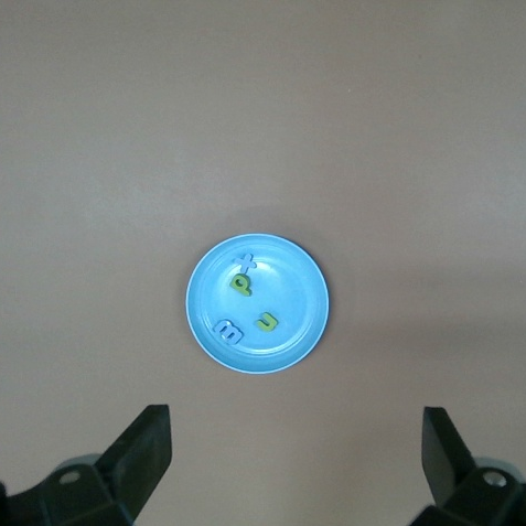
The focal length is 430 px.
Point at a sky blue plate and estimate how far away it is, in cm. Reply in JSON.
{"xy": [257, 302], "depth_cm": 61.6}
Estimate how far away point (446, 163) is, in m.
0.61
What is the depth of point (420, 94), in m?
0.61
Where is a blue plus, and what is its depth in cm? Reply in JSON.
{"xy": [247, 264], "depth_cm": 60.8}
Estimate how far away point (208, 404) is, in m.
0.63
